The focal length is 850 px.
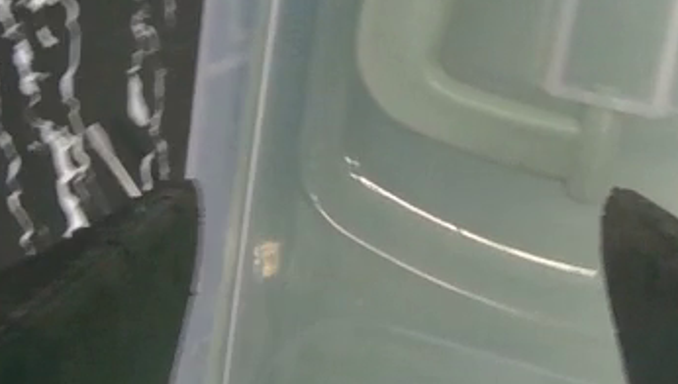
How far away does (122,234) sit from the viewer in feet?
0.392

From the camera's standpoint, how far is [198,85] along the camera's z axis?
1.466 ft

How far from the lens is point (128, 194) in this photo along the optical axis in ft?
1.573

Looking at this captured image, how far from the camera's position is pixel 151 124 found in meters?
0.462

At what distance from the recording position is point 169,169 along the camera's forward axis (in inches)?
18.33

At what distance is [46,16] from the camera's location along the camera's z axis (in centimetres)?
46.7

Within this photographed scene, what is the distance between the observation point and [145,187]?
47.4 centimetres

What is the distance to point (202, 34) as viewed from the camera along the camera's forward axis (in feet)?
1.434

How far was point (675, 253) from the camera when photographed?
10.9 cm
